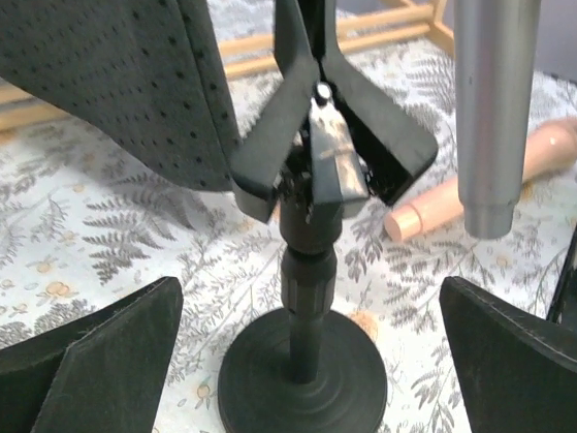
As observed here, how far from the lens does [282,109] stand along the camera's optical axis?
108 mm

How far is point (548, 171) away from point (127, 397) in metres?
0.425

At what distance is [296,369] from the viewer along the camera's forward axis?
0.858 ft

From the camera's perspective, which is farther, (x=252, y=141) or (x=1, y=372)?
(x=252, y=141)

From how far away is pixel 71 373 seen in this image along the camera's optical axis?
0.084m

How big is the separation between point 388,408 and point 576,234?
0.794 ft

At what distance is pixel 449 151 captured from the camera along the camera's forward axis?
1.475ft

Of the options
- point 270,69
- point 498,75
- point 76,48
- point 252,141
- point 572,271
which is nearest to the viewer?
point 252,141

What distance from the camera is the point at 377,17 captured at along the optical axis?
0.558 metres

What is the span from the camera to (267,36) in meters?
0.517

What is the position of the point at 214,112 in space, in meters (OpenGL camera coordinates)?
(-0.047, 0.067, -0.292)

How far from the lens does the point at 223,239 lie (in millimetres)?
375

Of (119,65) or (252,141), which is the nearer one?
(252,141)

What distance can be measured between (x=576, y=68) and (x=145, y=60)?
595mm

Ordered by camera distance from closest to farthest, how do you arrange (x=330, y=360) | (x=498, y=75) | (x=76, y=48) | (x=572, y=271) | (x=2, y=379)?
(x=2, y=379), (x=498, y=75), (x=330, y=360), (x=572, y=271), (x=76, y=48)

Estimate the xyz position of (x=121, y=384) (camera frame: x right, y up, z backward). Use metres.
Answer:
(-0.038, -0.039, -0.104)

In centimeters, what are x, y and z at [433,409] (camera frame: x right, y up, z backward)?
(9.4, -12.5, -27.9)

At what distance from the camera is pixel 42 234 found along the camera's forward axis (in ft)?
1.253

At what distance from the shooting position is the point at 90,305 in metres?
0.335

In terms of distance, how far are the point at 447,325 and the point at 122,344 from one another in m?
0.096

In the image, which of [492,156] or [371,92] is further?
[492,156]

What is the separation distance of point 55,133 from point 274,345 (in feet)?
1.091

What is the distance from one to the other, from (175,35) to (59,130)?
276 millimetres
